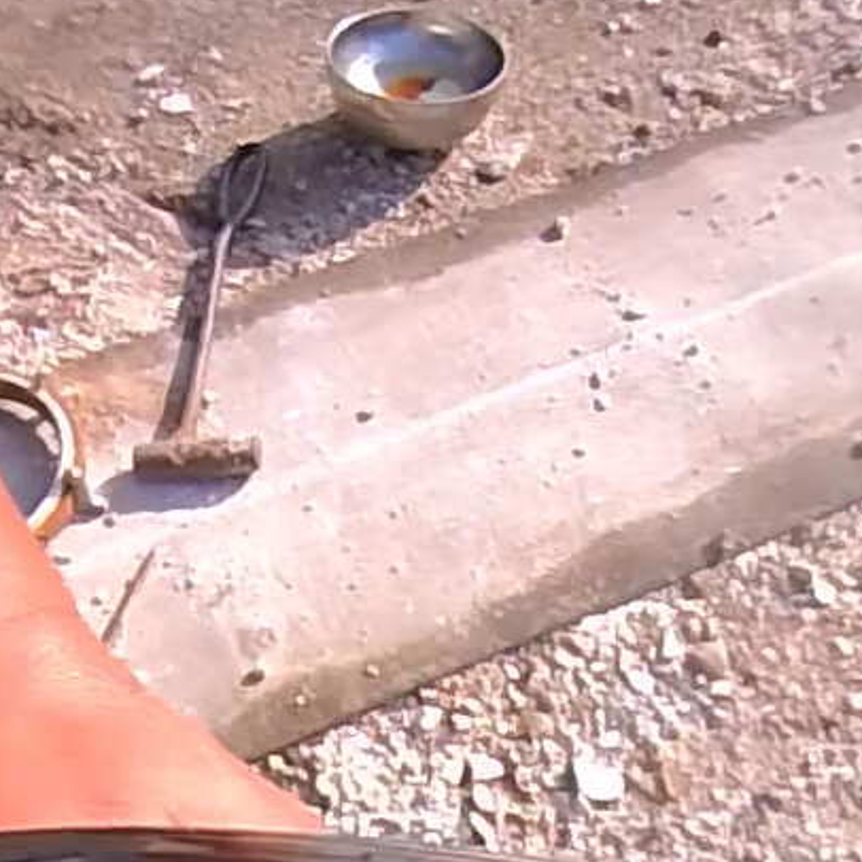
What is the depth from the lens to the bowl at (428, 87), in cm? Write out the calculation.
Edges: (325, 65), (508, 65)
Actual size across the line of sight ≈ 13.7 cm
Size in the image = 508 - 325 = 183 px
Focal length ≈ 1190 px
Distance from the camera = focal length × actual size / size in the image = 1190 × 13.7 / 183 = 89.1 cm
